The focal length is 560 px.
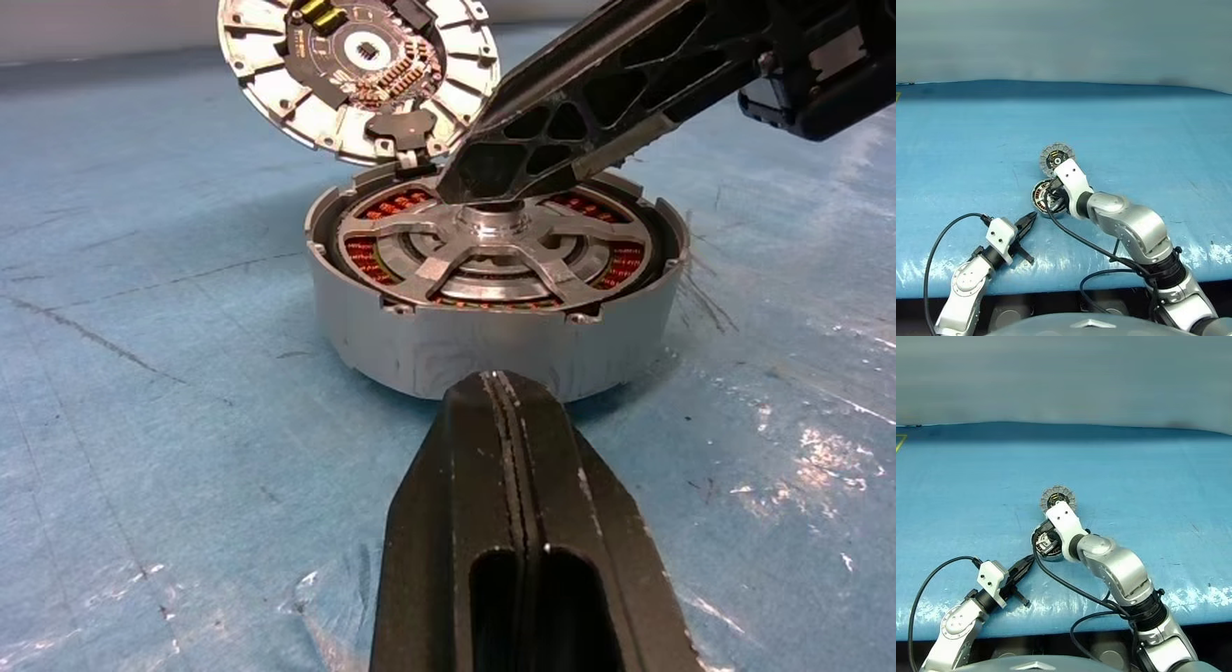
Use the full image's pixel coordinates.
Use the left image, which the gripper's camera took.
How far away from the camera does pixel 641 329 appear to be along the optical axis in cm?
11.9

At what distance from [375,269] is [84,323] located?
9.4 cm

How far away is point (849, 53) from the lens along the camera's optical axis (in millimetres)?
103

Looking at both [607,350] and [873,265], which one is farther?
[873,265]

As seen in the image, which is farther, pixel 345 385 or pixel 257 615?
pixel 345 385

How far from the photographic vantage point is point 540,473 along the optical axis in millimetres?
68

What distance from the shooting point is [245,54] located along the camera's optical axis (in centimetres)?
17.1

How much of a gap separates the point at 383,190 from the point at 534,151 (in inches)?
2.29

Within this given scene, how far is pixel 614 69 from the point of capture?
109mm

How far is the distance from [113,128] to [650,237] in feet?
1.048

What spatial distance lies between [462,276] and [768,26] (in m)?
0.077

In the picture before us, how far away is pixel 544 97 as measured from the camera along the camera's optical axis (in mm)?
114

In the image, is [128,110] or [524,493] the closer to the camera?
[524,493]

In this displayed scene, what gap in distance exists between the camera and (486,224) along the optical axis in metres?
0.140

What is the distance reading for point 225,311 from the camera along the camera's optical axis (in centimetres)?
16.5

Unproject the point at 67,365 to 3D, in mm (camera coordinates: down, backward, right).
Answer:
(6, -144, -99)

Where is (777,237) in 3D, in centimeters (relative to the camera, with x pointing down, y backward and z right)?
(-4.0, -21.1, 12.8)
